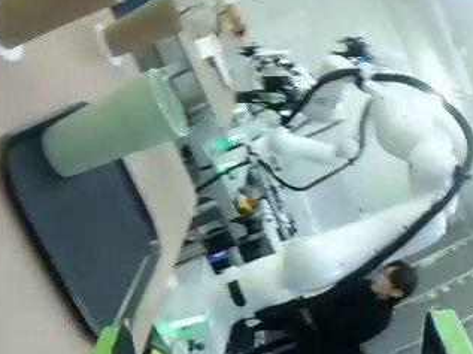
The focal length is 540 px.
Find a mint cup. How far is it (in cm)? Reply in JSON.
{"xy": [139, 118], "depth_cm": 59.0}
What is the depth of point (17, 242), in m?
0.48
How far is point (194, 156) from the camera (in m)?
2.57
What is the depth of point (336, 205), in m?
2.79
